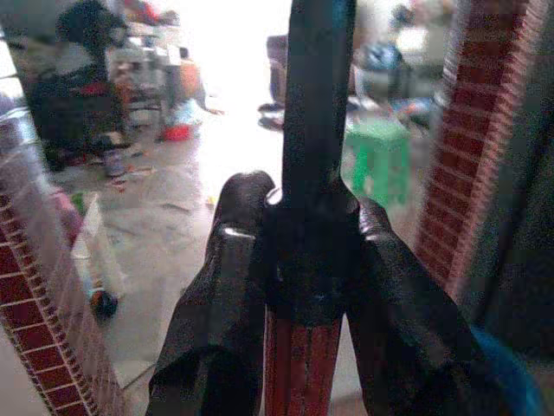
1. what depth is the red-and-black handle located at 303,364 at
96 millimeters
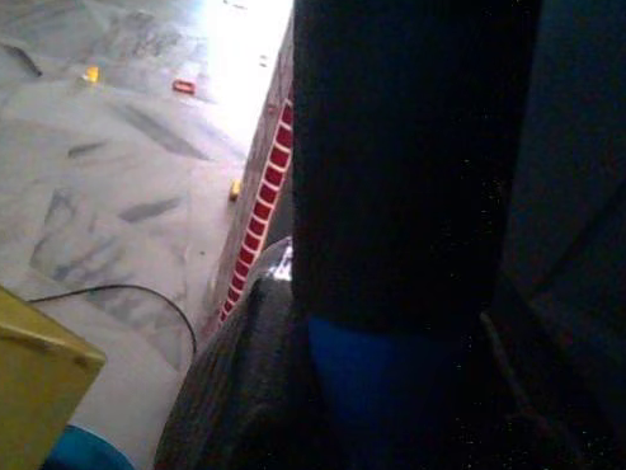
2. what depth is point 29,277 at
1037 millimeters
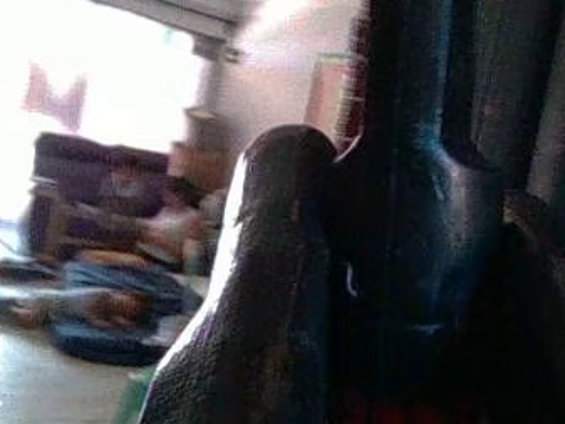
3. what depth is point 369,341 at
77 millimeters
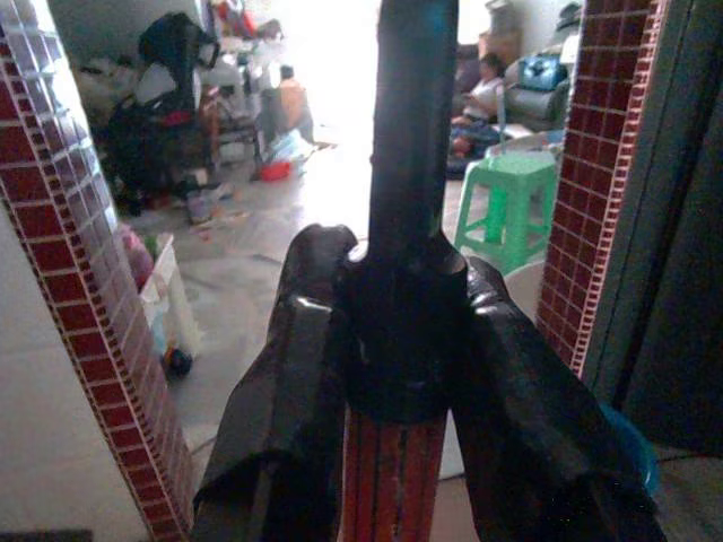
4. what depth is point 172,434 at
929 millimeters
